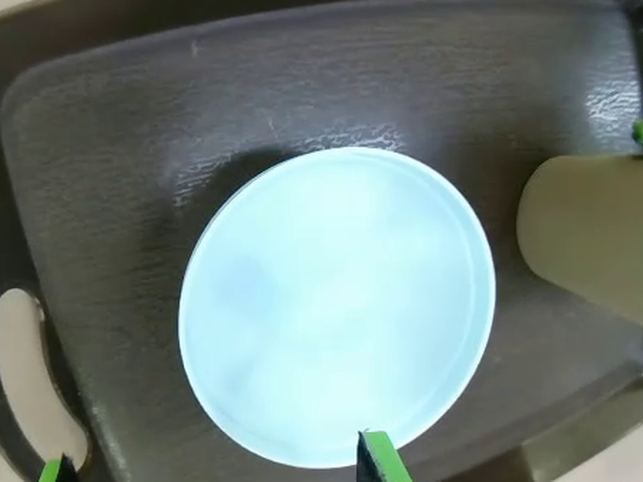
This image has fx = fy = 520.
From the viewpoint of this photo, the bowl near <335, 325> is 8.0 inches away.
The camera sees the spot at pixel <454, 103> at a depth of 9.1 inches.
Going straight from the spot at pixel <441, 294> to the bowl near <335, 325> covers 1.7 inches.
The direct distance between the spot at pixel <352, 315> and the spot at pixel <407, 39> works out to 4.9 inches.
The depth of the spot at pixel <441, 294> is 7.6 inches.
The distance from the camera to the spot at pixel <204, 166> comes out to 7.9 inches.
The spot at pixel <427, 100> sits 8.9 inches from the camera.
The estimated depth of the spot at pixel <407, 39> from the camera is 8.6 inches.
